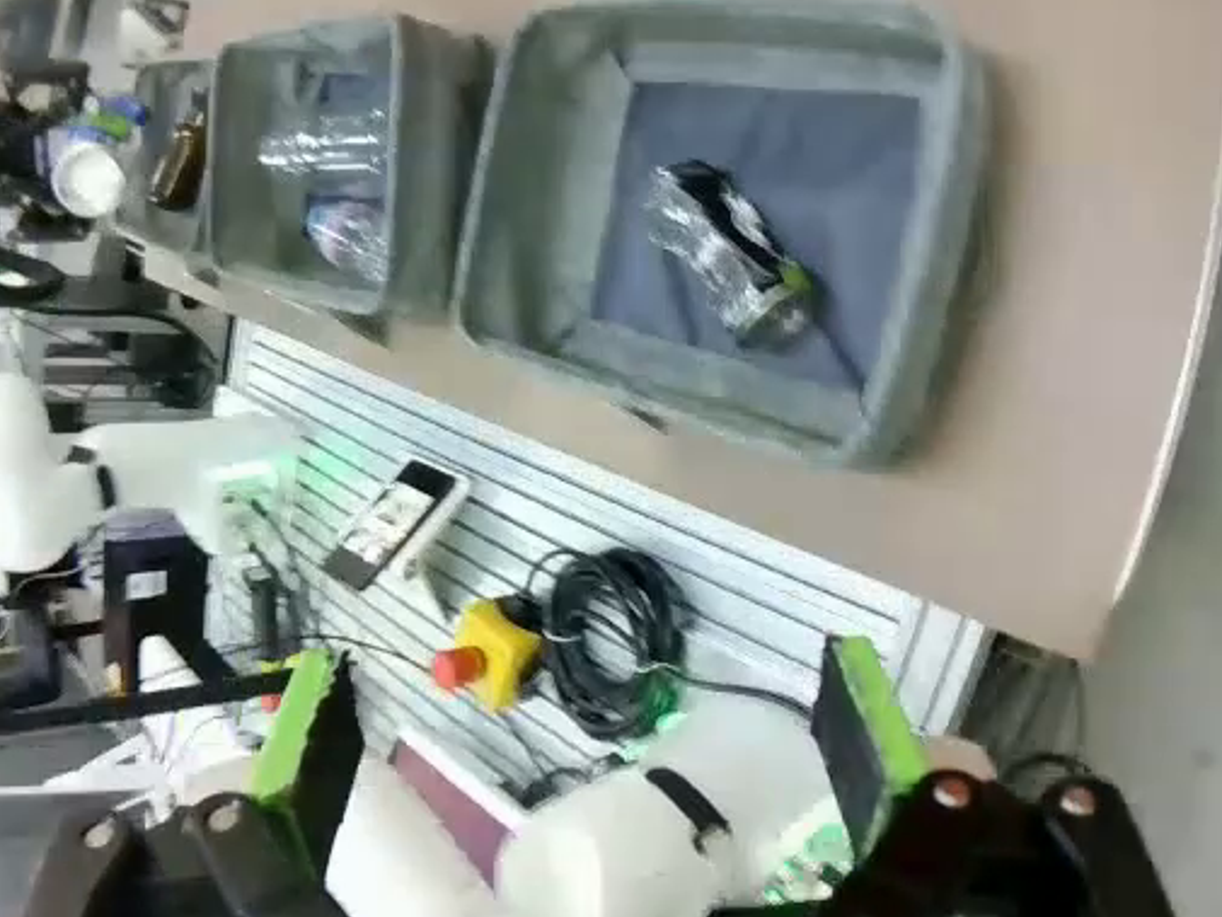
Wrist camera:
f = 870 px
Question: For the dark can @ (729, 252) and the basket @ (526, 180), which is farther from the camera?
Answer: The basket

